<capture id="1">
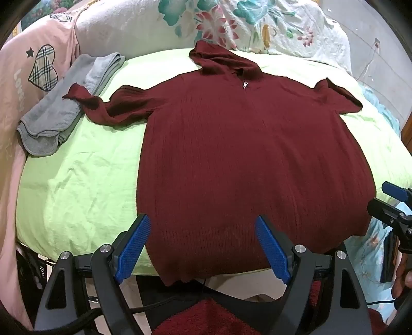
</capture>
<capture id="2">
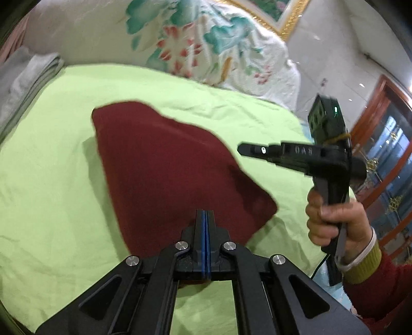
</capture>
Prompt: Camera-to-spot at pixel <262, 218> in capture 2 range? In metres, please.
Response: 0.218m

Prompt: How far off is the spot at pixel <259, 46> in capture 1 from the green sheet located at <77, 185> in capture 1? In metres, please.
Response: 0.814m

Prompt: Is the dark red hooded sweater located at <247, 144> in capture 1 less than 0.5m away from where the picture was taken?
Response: yes

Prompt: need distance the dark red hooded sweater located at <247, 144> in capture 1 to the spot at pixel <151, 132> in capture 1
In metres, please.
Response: 0.180m

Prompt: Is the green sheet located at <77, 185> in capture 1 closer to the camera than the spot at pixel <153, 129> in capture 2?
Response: no

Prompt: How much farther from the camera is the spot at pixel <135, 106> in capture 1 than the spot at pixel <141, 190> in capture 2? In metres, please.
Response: 0.183m

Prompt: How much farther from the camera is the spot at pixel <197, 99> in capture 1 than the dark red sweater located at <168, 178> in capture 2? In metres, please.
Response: 0.185m

